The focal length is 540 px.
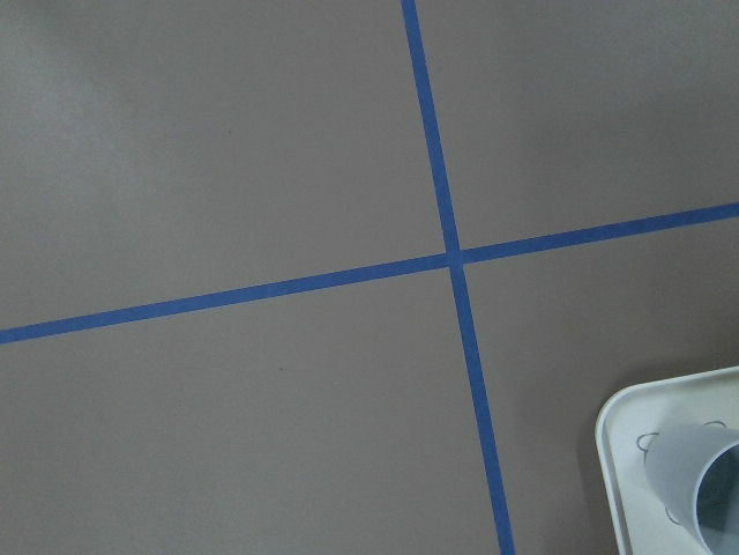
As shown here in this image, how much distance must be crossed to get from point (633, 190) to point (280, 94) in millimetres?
260

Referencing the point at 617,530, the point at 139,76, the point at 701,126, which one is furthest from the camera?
the point at 139,76

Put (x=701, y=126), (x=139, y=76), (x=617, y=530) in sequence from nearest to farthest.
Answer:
1. (x=617, y=530)
2. (x=701, y=126)
3. (x=139, y=76)

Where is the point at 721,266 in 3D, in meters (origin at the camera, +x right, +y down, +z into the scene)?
(0.240, -0.010, 0.367)

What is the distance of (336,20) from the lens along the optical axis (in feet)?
1.287

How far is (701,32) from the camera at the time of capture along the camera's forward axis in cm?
37.7

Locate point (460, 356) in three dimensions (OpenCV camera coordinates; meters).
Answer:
(0.063, 0.053, 0.373)

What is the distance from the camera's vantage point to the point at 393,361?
0.376 m

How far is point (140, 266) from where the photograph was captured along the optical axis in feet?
1.279

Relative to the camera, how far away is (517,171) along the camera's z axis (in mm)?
378

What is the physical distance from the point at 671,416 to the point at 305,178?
0.987 feet

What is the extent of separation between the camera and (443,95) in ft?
1.261

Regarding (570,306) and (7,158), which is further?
(7,158)

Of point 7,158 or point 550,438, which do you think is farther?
point 7,158

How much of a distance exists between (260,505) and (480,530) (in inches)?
6.02

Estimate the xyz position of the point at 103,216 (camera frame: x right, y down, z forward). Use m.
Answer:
(-0.196, -0.047, 0.394)

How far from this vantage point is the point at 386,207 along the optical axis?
382mm

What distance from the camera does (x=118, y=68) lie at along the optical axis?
400 millimetres

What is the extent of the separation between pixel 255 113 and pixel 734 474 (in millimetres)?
410

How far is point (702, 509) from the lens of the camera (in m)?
0.349

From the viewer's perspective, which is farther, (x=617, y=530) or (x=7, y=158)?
(x=7, y=158)

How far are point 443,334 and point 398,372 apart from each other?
41mm

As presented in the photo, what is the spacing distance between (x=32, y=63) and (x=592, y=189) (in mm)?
424
